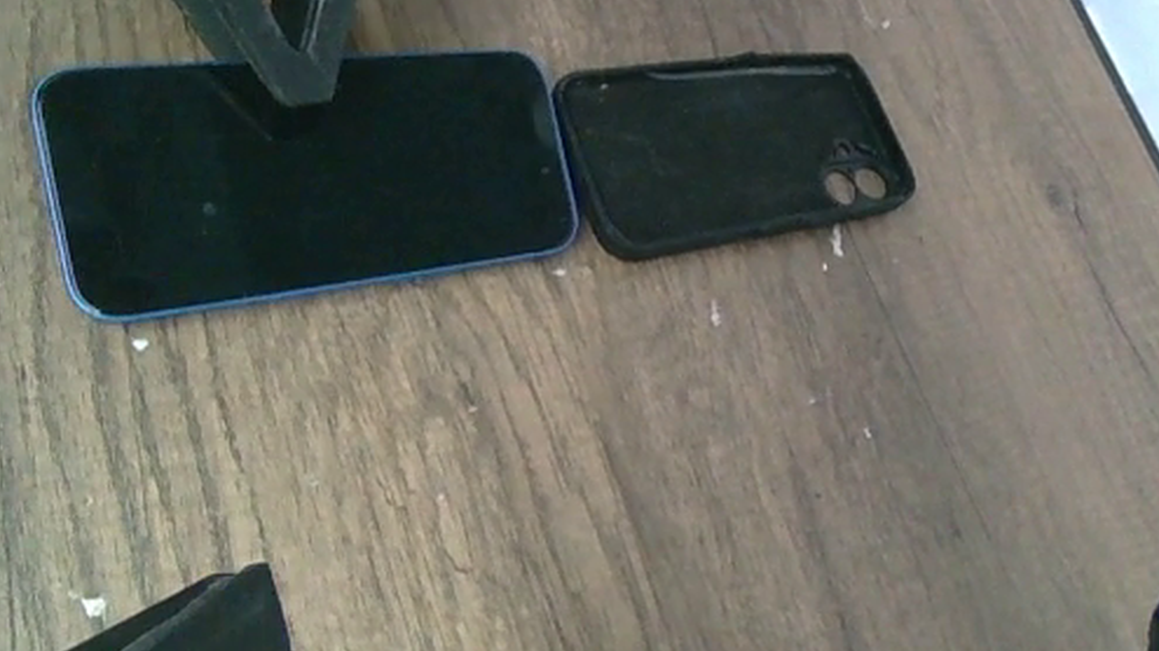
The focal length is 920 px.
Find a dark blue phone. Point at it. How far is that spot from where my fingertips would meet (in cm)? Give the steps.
Where the fingertips would meet: at (722, 638), depth ≈ 9.5 cm
Dark blue phone: at (200, 193), depth ≈ 26.3 cm
Forward = object depth - fingertip depth = 26.3 - 9.5 = 16.8 cm
Right of the fingertips ≈ -14.9 cm
Down from the fingertips ≈ -6.8 cm
Total distance = √(forward² + right² + down²) = √(16.8² + (-14.9)² + (-6.8)²) = 23.5 cm
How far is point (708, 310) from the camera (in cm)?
33.6
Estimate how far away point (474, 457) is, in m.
0.278
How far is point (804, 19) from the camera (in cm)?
42.1
